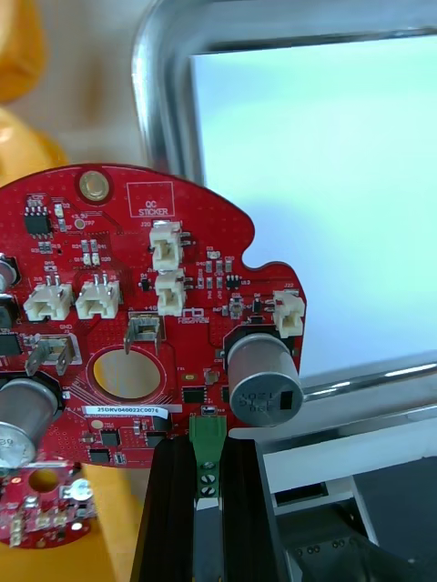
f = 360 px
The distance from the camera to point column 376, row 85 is 19.3cm.
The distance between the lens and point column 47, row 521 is 23.7cm.
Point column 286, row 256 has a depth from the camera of 21.8cm.
